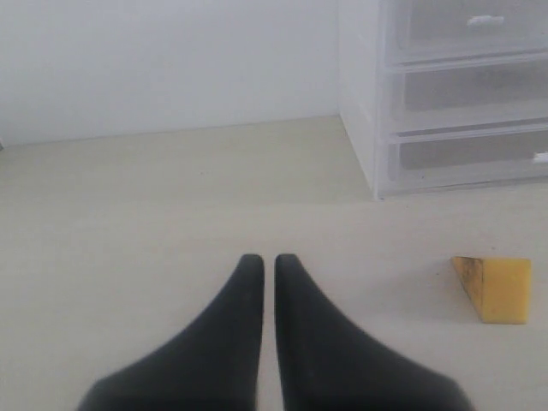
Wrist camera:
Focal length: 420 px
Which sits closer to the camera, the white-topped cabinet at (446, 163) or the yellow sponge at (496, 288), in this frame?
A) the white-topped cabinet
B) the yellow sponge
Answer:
B)
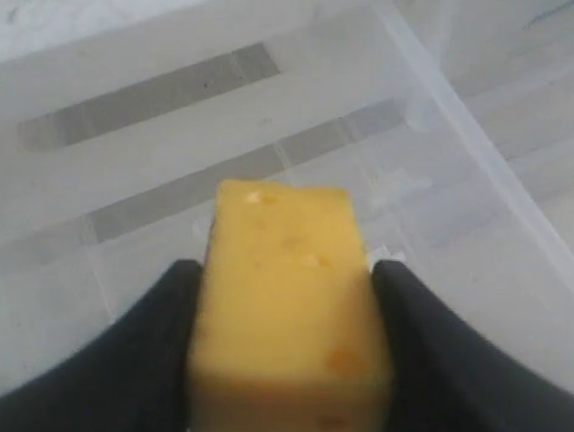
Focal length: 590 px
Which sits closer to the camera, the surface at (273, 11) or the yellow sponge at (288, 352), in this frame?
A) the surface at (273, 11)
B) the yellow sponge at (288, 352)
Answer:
B)
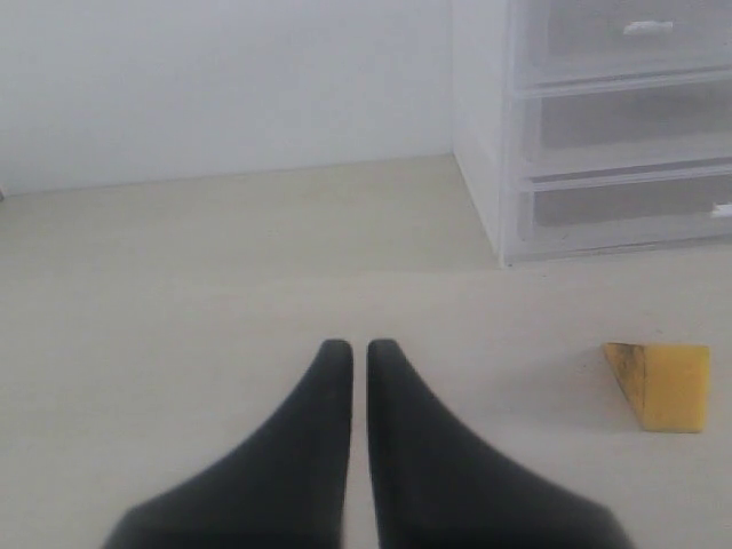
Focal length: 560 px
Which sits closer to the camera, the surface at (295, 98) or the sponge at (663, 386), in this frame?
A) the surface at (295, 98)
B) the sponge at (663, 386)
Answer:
B)
